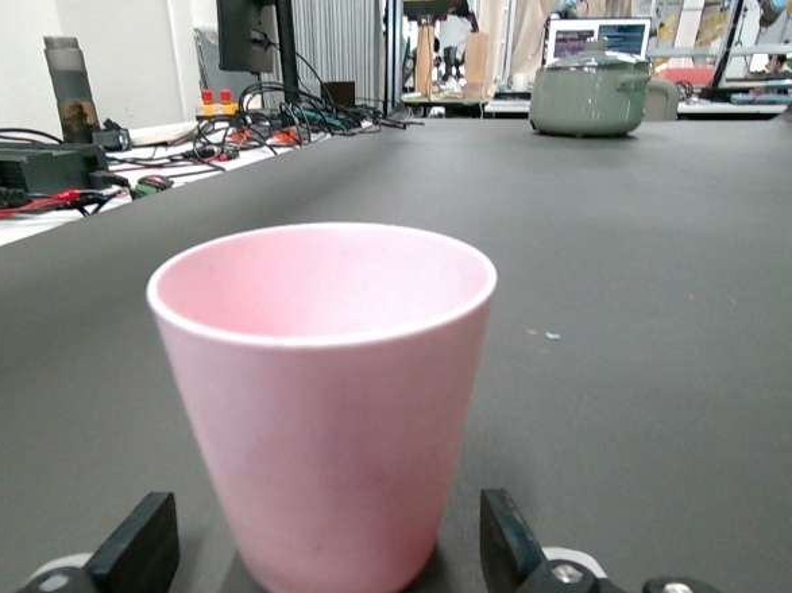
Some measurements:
In the tool frame, what's the up-or-down component of the offset to the pink cup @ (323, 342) from the tool axis? In metres, please.
0.067 up

